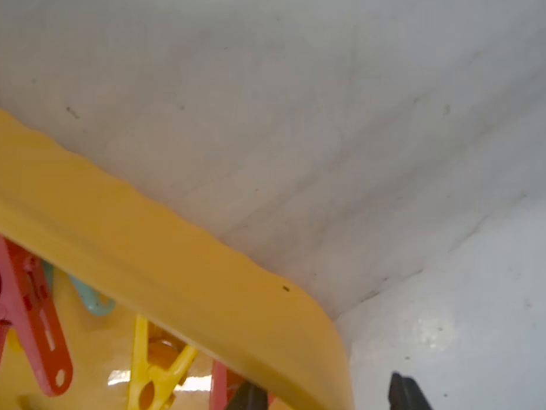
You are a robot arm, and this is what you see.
**Please report the distance between the lens and the point at (x=475, y=383). Round it. Reply in plain English.**
Looks like 6in.

**So how far away from us is the point at (x=82, y=96) in this picture? Round it. Reply in plain English.**
6in or so.

**Estimate the real-world distance between the point at (x=492, y=400) and the point at (x=37, y=63). Round it. Reply in plain English.**
8in

**Q: distance between the point at (x=370, y=361) and the point at (x=82, y=96)? Round it. Reply in plain English.**
It's about 5in.

**What's the depth of the point at (x=516, y=405) in this frame? Round it. Reply in plain English.**
The camera is 6in from the point at (x=516, y=405).

**Is the point at (x=37, y=63) less than 10in from the camera? Return a boolean.**
true

**distance camera the point at (x=492, y=400)
Round it. Reply in plain English.**
6in or so.

**Less than 7in from the camera: is that where the point at (x=370, y=361) is? Return a boolean.**
true

